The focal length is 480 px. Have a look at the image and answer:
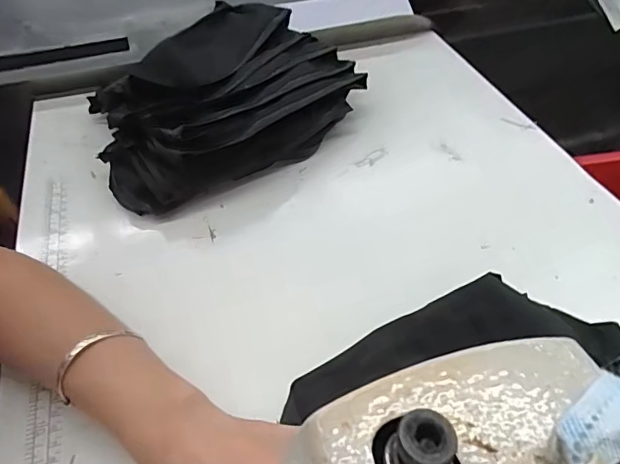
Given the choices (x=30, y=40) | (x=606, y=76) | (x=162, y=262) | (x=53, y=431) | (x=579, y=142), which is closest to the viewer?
(x=53, y=431)

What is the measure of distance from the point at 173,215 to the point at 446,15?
1882mm

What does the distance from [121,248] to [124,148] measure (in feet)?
0.312

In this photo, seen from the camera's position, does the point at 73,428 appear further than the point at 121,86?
No

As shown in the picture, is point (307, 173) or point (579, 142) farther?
point (579, 142)

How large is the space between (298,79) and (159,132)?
0.513ft

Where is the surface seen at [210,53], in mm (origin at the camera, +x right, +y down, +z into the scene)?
(-120, -216, 565)

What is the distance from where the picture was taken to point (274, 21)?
55.2 cm

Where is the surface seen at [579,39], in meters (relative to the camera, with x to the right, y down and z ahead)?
(0.994, -0.713, 1.797)

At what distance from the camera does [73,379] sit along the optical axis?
28.2cm

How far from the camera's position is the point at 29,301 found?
307mm

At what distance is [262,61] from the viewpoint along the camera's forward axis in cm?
53.0

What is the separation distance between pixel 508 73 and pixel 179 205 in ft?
6.026

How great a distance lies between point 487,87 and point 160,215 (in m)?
0.388

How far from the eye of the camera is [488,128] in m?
0.510

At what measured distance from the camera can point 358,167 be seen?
19.08 inches

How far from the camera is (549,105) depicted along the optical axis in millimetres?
1849

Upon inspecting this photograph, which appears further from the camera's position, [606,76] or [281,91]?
[606,76]

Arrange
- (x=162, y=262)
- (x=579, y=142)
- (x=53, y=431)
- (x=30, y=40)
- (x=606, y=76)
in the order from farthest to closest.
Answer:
(x=606, y=76)
(x=579, y=142)
(x=30, y=40)
(x=162, y=262)
(x=53, y=431)

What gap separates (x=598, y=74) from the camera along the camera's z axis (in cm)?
173.7

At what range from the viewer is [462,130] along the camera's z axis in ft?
1.657

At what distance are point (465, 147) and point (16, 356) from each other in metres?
0.435

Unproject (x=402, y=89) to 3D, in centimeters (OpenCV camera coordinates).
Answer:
(11.0, -17.2, 57.3)
